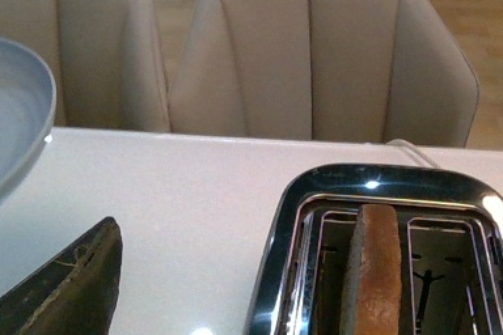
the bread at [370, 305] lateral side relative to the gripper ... right
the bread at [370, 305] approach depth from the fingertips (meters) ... 0.075
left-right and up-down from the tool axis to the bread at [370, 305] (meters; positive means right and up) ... 0.025, -0.106
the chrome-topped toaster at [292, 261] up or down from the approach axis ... down
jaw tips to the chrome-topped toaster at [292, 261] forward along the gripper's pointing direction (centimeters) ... 14.4
